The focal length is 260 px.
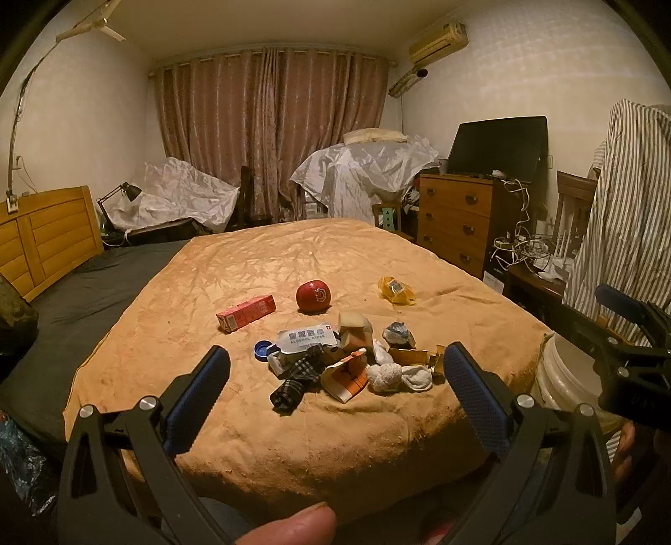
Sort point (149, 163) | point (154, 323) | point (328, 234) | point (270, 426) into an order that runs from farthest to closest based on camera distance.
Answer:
point (149, 163)
point (328, 234)
point (154, 323)
point (270, 426)

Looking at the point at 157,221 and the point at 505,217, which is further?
the point at 157,221

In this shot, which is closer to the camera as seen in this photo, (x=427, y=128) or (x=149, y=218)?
(x=149, y=218)

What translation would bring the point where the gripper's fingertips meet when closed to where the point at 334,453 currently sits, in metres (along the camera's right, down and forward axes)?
(-0.004, 0.187, 0.135)

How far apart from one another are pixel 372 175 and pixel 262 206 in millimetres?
1158

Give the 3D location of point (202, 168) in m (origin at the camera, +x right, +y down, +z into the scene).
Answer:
(-1.397, -1.113, 2.218)

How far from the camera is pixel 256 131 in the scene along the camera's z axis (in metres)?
2.18

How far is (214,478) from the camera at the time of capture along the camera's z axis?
217 millimetres

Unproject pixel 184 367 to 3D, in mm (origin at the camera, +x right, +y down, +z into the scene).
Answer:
(-276, 163, 382)

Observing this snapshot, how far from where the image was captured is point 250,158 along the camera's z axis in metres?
2.31

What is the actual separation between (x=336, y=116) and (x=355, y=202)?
117.5 centimetres

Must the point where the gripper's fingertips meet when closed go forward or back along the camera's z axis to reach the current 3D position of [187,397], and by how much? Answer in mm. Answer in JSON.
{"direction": "back", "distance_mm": 55}

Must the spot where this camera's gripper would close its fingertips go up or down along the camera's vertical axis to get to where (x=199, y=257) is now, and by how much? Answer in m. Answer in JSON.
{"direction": "up", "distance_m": 0.120}

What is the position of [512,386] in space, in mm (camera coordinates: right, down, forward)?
(300, 189, 336)

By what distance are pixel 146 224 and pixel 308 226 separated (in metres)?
1.28

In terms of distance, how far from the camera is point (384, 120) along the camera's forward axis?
256.6 cm

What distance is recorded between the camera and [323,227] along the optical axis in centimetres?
137.2

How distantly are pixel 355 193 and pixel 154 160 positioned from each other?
216.3cm

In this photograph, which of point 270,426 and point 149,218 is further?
point 149,218

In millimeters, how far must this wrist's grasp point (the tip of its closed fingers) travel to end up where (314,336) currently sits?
275

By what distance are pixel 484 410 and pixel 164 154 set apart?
119.42 inches

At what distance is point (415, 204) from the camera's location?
2.00m

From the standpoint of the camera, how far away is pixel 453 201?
1501 millimetres

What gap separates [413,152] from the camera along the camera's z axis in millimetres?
2084

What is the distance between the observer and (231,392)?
34.1 centimetres

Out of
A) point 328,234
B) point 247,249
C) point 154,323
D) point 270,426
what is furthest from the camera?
point 328,234

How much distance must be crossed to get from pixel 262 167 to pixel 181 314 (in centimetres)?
216.3
